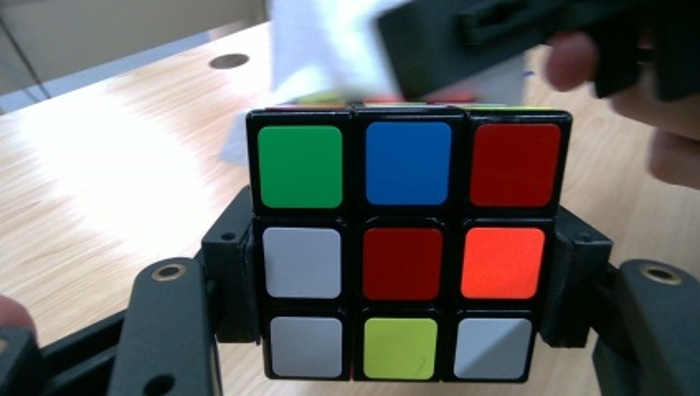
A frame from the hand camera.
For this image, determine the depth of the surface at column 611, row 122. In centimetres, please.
Depth: 30.0cm.
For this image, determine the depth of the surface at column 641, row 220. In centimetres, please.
Depth: 21.9cm.
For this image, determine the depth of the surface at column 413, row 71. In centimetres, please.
Depth: 9.1cm.
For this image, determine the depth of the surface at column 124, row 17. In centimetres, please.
Depth: 137.4cm.
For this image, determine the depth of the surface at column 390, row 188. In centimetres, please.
Depth: 7.2cm.
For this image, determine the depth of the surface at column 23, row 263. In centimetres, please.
Depth: 21.5cm.
